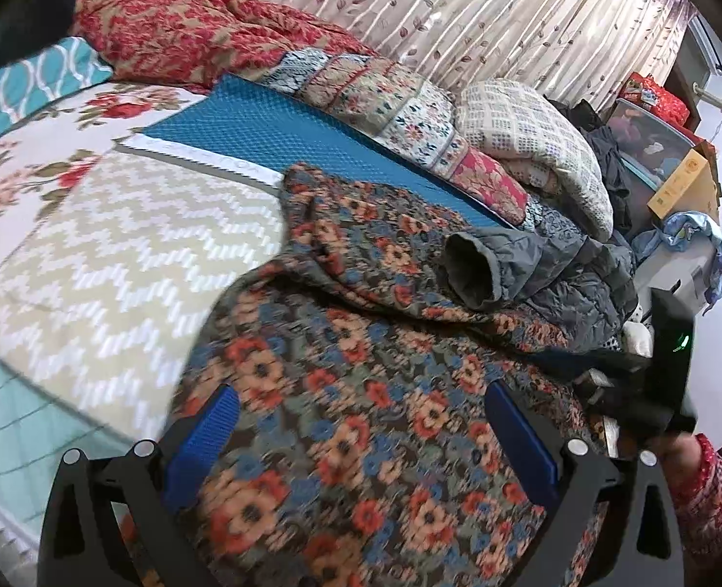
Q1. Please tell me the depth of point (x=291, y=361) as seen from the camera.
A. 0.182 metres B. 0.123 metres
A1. A

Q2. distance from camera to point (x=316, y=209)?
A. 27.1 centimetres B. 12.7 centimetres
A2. A

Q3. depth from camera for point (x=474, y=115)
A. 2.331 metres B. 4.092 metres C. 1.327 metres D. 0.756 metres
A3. D

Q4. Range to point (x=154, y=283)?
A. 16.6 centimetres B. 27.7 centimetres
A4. A

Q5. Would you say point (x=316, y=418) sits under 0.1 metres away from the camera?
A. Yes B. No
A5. B

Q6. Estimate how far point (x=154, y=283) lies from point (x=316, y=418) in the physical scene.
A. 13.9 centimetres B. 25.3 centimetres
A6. A

